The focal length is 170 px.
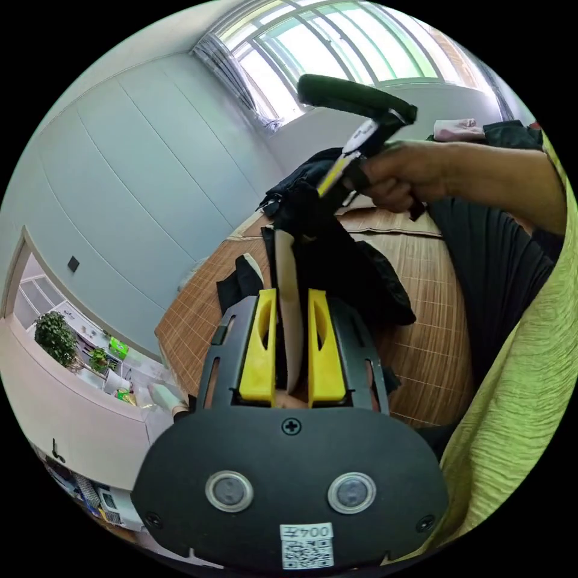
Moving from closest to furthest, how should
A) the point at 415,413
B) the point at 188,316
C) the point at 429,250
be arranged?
the point at 415,413 < the point at 429,250 < the point at 188,316

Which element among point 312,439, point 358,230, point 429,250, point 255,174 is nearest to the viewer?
point 312,439

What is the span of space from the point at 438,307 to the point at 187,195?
1.84 meters

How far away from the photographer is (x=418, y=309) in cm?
32.0

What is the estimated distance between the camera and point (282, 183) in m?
1.11

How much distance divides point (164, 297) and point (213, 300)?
0.95m

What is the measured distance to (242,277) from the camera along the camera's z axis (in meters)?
0.66

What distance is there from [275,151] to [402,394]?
99.46 inches

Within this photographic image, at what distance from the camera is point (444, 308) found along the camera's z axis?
0.29m

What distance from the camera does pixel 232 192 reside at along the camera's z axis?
154.7 centimetres

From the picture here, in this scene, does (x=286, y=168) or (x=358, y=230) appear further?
(x=286, y=168)

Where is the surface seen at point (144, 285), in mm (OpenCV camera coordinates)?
(-1231, -78, 1105)

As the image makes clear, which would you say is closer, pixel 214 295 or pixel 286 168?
pixel 214 295

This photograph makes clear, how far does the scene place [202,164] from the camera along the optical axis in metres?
1.24

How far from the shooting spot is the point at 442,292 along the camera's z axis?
30.7 cm

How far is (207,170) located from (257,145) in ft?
2.64

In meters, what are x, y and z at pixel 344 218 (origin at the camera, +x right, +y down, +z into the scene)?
(0.217, -0.312, 0.643)

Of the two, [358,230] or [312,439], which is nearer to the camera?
[312,439]

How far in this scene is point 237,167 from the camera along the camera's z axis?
1.50 metres

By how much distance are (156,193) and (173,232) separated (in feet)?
1.28

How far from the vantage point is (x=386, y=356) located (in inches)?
11.93

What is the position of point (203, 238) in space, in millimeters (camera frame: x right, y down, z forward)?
(-839, -534, 1434)

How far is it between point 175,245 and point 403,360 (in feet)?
5.51
